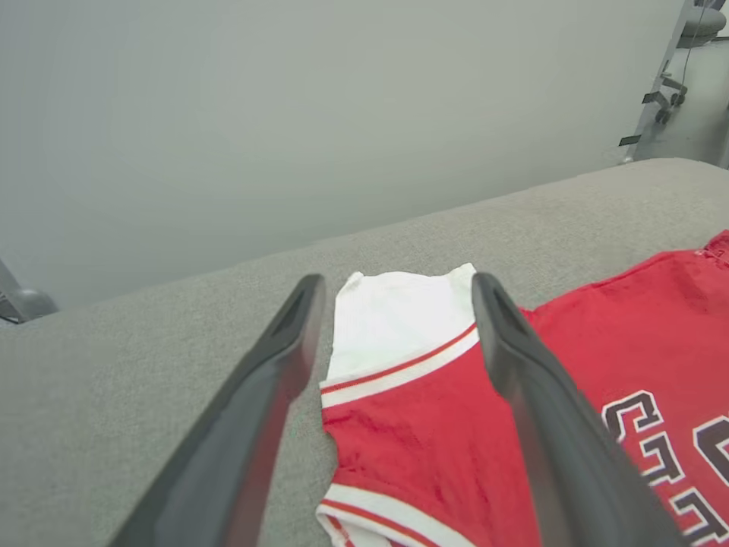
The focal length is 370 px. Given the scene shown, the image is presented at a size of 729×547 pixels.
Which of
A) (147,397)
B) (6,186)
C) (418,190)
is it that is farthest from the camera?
(418,190)

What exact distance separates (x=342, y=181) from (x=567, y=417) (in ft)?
1.904

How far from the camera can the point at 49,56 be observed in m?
0.396

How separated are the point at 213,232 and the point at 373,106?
319 mm

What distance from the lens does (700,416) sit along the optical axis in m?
0.226

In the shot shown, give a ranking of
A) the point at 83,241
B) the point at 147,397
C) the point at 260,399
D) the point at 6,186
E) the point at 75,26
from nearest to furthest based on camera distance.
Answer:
the point at 260,399 < the point at 147,397 < the point at 75,26 < the point at 6,186 < the point at 83,241

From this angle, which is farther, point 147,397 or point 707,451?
point 147,397

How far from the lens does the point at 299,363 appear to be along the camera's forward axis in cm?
8.3

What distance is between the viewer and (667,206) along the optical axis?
42.3 cm

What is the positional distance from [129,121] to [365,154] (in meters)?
0.324

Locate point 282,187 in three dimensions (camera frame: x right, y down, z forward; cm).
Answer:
(-12.9, -13.7, 58.5)

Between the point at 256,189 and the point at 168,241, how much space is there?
0.523ft

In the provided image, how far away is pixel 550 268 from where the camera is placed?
341 millimetres

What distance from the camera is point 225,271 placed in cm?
38.4

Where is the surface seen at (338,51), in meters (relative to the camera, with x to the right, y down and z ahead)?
(-0.035, -0.297, 0.483)

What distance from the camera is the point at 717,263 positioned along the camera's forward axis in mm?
328

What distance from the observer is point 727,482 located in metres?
0.198

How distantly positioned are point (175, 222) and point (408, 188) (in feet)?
1.266

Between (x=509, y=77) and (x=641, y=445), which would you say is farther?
(x=509, y=77)

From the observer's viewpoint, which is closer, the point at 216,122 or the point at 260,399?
the point at 260,399

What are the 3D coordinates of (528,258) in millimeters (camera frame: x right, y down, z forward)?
(160, -15, 354)

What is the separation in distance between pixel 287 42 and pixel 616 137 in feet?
2.313

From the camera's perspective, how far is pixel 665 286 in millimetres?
302
